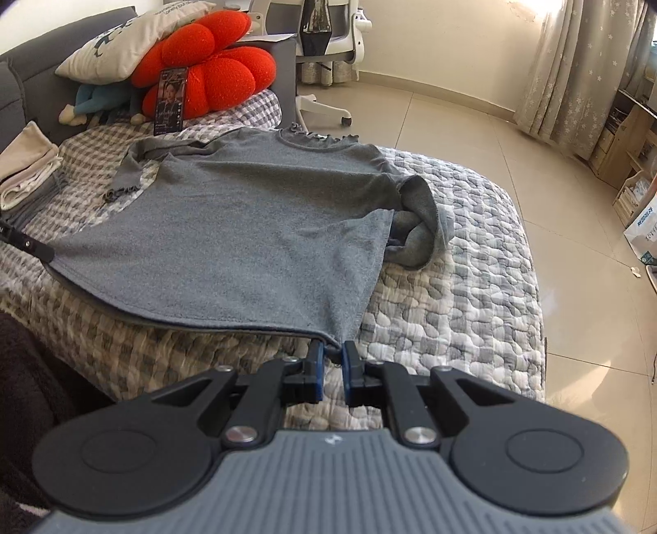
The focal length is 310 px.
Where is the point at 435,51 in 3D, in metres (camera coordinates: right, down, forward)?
(0.745, -1.580, 1.670)

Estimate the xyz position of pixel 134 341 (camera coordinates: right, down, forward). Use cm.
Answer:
(-19.2, 6.8, 24.8)

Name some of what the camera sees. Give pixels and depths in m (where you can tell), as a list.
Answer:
- red flower-shaped cushion (205, 70): 0.552 m
- white pillow (136, 41)
- bed (464, 296): 0.311 m

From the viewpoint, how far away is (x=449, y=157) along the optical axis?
133.0 centimetres

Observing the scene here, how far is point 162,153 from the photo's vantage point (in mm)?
468

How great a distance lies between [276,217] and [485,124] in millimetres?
1966

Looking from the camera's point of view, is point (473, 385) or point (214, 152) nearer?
point (473, 385)

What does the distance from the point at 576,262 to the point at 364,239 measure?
114.3cm

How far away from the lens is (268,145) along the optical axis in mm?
493

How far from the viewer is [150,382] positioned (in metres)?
0.234

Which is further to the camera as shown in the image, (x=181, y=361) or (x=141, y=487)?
(x=181, y=361)

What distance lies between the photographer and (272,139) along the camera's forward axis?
0.503 meters

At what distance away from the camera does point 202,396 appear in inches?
2.74

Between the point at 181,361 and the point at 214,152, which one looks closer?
the point at 181,361

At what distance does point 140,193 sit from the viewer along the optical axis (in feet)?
1.336

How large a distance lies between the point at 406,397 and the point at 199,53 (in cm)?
78.9

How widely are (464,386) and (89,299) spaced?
0.293 meters

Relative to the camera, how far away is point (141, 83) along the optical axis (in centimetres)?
55.0
